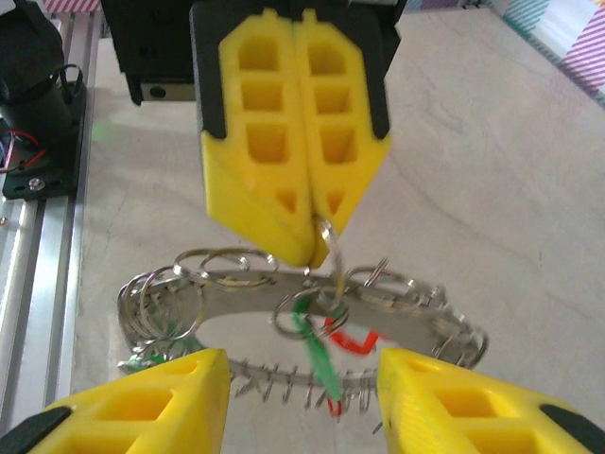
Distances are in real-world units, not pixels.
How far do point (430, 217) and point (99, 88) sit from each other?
464 millimetres

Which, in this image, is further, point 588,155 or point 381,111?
point 588,155

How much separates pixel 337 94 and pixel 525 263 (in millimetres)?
360

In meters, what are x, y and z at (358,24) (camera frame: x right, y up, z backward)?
(0.017, 0.057, -0.104)

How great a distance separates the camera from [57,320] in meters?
0.317

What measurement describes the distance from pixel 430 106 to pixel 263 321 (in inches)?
15.14

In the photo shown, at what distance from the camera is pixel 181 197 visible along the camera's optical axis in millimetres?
402

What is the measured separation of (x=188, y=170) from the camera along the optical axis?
0.425 m

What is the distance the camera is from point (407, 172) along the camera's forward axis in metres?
0.441

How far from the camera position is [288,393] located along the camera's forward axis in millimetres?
287

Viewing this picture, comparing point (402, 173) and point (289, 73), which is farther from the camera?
point (402, 173)

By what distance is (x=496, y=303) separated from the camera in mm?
348

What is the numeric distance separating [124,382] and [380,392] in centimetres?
6.0

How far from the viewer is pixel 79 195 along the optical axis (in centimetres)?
39.7

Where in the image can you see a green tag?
[317,358]

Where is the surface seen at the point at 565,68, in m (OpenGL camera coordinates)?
(0.452, 0.270, -0.622)

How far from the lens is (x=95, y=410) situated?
6.4 centimetres

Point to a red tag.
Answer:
(355, 347)

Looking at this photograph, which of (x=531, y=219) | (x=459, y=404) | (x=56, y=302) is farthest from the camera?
(x=531, y=219)
